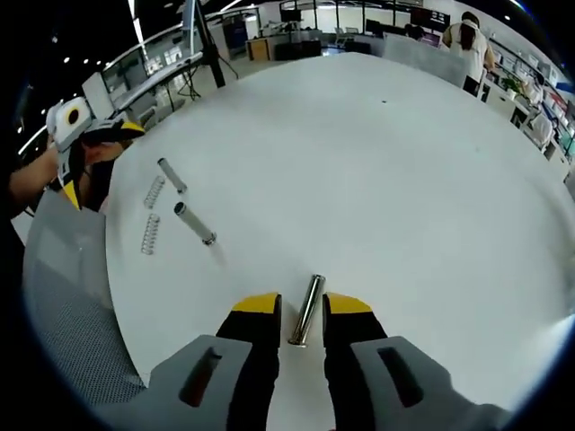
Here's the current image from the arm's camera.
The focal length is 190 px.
> the spot at column 215, row 98 further from lens than the spot at column 382, row 67
Return a boolean.
False
> How far does the spot at column 289, row 230 lie from the point of view of this shot?
Approximately 17.6 centimeters.
> Looking at this photo, what's the depth of the spot at column 223, row 246?
Approximately 17.4 centimeters.
> depth from camera for the spot at column 349, row 74
Approximately 44.2 centimeters.
> The spot at column 367, row 231 is how far from the camera?
Approximately 16.6 centimeters.
> From where this photo was taken, how far away is the spot at column 403, row 130?
Approximately 25.2 centimeters.
> Estimate the distance that separates the spot at column 403, row 130 and the spot at column 215, row 98.
Approximately 48.8 centimeters.
